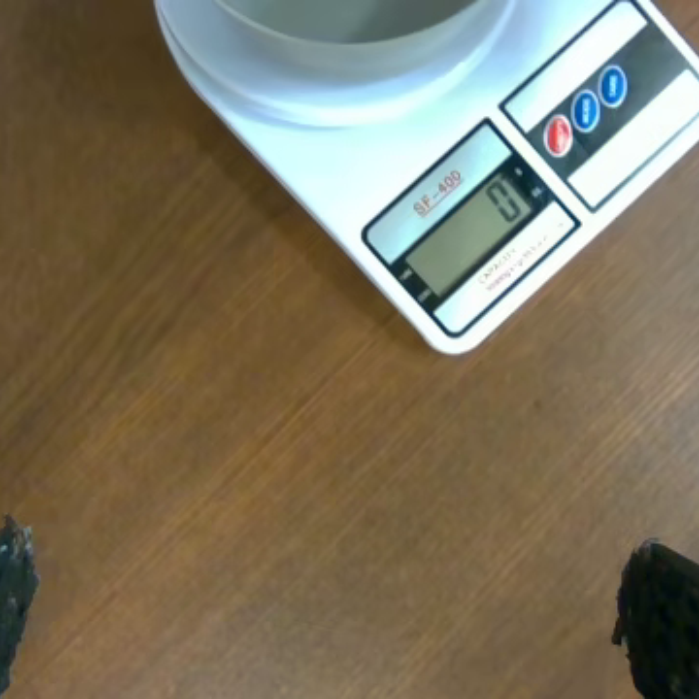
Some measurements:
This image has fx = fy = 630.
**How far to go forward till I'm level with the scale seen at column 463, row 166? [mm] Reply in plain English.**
The scale seen at column 463, row 166 lies ahead of the gripper tips, along the gripper axis, by 180 mm.

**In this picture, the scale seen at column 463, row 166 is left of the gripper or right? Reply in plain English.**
The scale seen at column 463, row 166 lies to the gripper's right.

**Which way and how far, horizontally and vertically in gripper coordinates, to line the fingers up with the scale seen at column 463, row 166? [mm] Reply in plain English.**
The sideways and vertical offset from the gripper's axis to the scale seen at column 463, row 166 is 49 mm to the right and 29 mm up.

